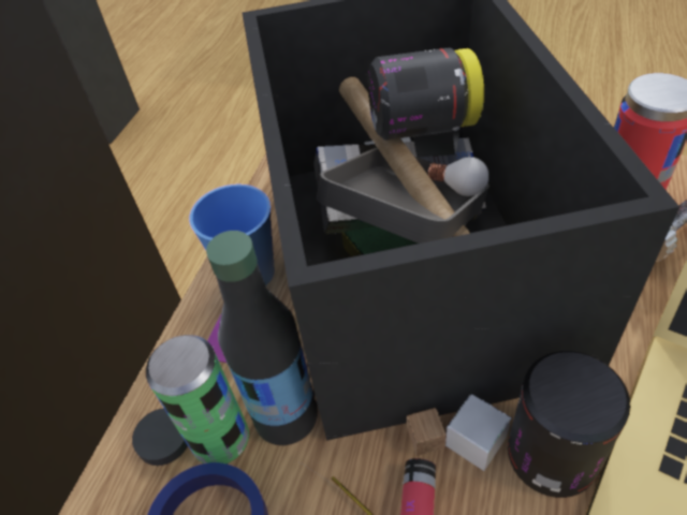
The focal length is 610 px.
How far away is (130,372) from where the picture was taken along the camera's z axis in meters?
1.234

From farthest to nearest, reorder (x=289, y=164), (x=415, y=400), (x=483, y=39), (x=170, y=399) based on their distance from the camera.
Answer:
(x=289, y=164)
(x=483, y=39)
(x=415, y=400)
(x=170, y=399)

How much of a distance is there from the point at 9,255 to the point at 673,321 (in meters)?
0.856

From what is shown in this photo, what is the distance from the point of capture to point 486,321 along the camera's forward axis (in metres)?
0.453

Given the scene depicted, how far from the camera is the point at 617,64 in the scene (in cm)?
217.0

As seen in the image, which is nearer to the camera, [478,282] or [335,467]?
[478,282]

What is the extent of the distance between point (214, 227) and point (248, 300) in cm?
26.2

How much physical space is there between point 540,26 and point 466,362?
225.0 cm

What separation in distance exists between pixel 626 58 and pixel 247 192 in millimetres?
2020

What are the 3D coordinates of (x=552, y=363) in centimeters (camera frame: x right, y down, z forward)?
(15.5, 7.9, 45.3)

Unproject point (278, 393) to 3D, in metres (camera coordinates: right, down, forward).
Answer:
(-0.051, 0.107, 0.479)

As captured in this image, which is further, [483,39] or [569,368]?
[483,39]

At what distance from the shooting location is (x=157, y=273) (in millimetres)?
1273

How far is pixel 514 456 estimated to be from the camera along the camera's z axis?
0.496 meters

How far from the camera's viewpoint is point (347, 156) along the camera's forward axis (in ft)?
2.150

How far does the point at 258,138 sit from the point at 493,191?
146.4 cm

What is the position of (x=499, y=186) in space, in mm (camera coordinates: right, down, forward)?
(177, -81, 691)

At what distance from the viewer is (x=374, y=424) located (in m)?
0.539

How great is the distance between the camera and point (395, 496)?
0.507m

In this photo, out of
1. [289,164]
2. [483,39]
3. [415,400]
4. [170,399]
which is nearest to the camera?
[170,399]

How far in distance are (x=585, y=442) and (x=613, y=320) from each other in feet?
0.382

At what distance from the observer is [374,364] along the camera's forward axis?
466 mm
